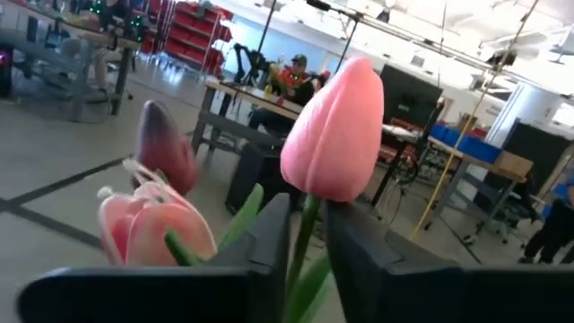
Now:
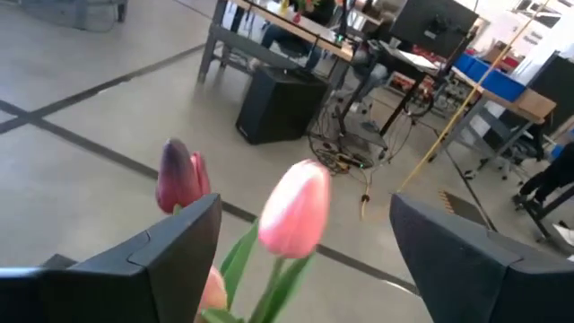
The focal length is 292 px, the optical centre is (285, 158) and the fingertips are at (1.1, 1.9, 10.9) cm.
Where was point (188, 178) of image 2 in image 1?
[172, 144]
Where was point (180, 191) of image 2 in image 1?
[162, 155]
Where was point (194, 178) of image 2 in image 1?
[179, 150]
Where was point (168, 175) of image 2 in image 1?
[148, 136]
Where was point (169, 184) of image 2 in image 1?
[148, 146]
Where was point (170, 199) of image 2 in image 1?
[151, 163]
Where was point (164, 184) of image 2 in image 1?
[143, 143]
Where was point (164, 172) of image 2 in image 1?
[144, 135]
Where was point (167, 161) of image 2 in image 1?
[148, 123]
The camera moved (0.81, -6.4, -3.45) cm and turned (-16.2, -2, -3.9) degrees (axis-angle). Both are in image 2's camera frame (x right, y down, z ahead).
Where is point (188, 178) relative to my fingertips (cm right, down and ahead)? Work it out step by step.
Match in image 1: (172, 144)
Lens distortion: small
With the camera's turn undone = (172, 144) rotated by (16.2, 2, 3.9) degrees = (181, 51)
Shift in y = 51 - 178 = -127 px
Pixels from centre = 51 - 158 = -107 px
Depth = (focal length * move down - pixels from centre * move ahead) / shift = (292 * (-6.4) - (-107) * (-3.45)) / (-127) = (-1868.8 - 369.15) / (-127) = -2237.95 / (-127) = 17.6 cm
Right of the camera = (x - centre x) * depth / focal length = (188 - 285) * 17.6 / 292 = -5.8 cm
Down from the camera = (y - centre y) * depth / focal length = (178 - 158) * 17.6 / 292 = 1.2 cm
From the fingertips = (right, down, depth) - fingertips = (-5.8, 1.2, 17.6) - (1.1, 1.9, 10.9) = (-6.9, -0.7, 6.7) cm
Between the fingers? no
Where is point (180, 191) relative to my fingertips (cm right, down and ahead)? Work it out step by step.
Match in image 1: (162, 155)
Lens distortion: small
With the camera's turn undone = (162, 155) rotated by (16.2, 2, 3.9) degrees = (172, 62)
Shift in y = 62 - 191 = -129 px
Pixels from centre = 62 - 158 = -96 px
Depth = (focal length * move down - pixels from centre * move ahead) / shift = (292 * (-6.4) - (-96) * (-3.45)) / (-129) = (-1868.8 - 331.2) / (-129) = -2200 / (-129) = 17.1 cm
Right of the camera = (x - centre x) * depth / focal length = (180 - 285) * 17.1 / 292 = -6.1 cm
Down from the camera = (y - centre y) * depth / focal length = (191 - 158) * 17.1 / 292 = 1.9 cm
From the fingertips = (right, down, depth) - fingertips = (-6.1, 1.9, 17.1) - (1.1, 1.9, 10.9) = (-7.2, 0.0, 6.2) cm
Between the fingers? no
